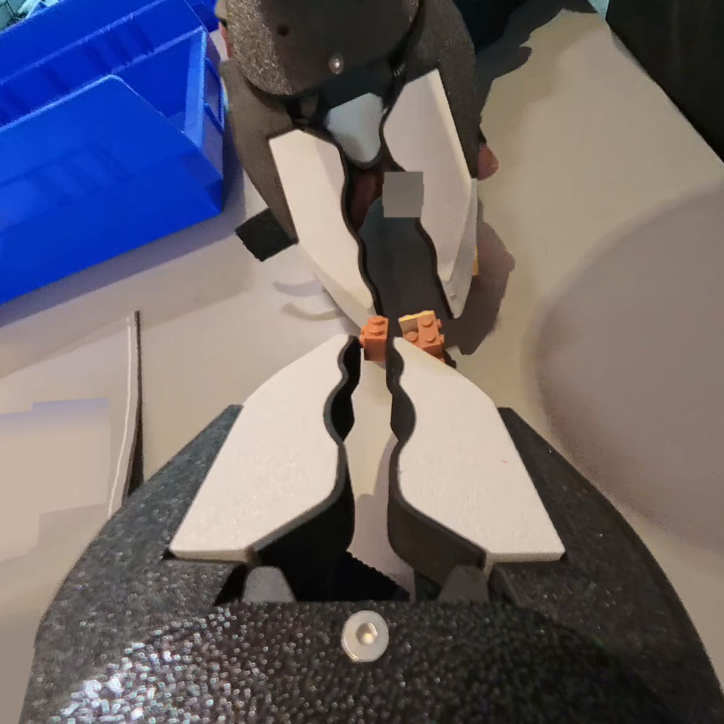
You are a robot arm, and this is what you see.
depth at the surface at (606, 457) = 6 inches
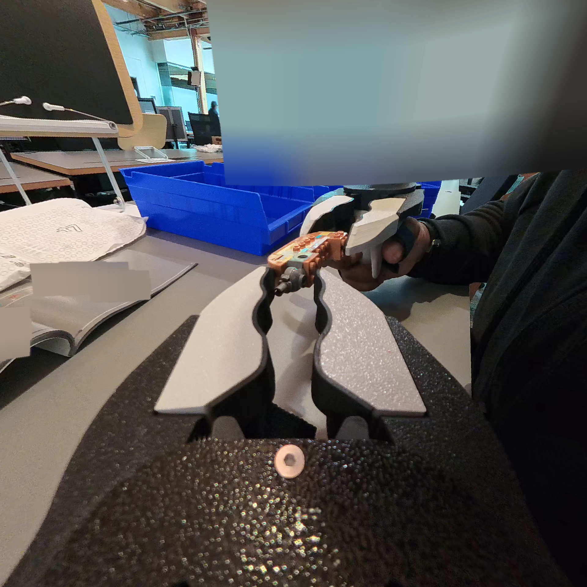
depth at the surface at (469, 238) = 13 inches
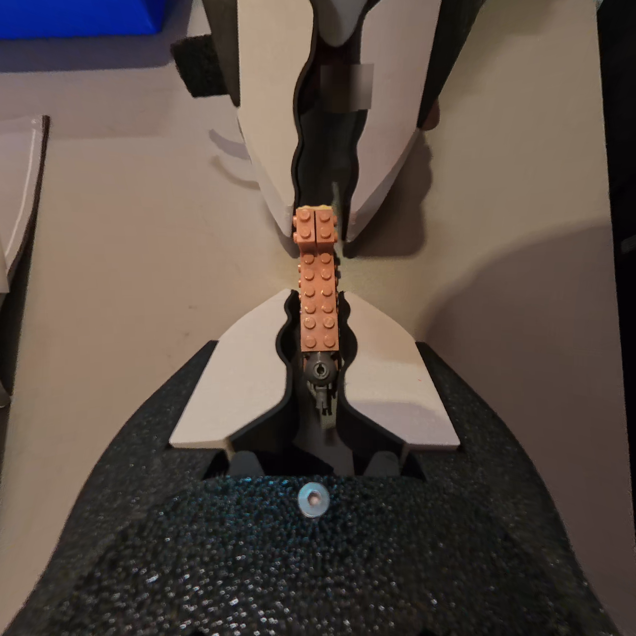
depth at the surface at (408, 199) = 6 inches
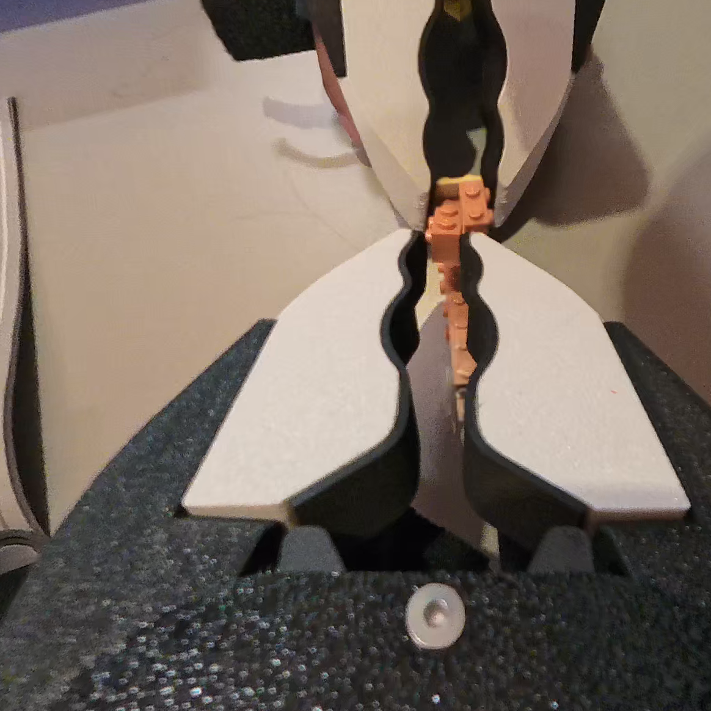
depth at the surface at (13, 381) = 8 inches
